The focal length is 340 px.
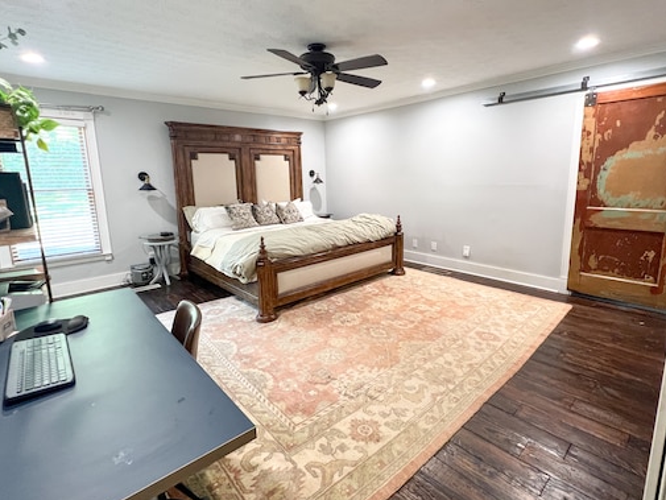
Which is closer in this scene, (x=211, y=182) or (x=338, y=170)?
(x=211, y=182)

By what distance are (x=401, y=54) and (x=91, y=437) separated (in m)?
3.33

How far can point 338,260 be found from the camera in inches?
151

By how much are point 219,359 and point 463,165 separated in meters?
3.69

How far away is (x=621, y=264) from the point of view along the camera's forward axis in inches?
132

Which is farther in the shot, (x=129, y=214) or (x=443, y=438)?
(x=129, y=214)

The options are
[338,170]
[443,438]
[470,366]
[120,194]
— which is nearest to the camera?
[443,438]

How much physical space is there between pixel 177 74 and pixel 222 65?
63 cm

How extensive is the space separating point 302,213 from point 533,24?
3.77 meters

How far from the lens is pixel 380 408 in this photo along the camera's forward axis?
2.07 m

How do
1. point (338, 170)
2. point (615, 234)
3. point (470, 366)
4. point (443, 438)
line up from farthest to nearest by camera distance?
1. point (338, 170)
2. point (615, 234)
3. point (470, 366)
4. point (443, 438)

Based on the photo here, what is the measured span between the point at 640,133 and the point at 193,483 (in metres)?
4.39

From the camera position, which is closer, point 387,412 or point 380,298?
point 387,412

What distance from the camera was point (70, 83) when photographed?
3.68 metres

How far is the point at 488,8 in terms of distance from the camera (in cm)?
214

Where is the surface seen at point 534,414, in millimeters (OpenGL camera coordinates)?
(1177, -951, -1996)

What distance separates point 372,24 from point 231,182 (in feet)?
10.9

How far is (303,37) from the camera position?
2561mm

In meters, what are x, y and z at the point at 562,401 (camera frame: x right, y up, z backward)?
(1.41, -0.92, -2.09)

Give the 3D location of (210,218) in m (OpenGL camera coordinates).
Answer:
(-1.65, 0.44, -4.51)

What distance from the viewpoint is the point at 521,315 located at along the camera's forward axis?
323 cm

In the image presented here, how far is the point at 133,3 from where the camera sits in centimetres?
202

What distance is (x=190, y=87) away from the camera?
3986 mm
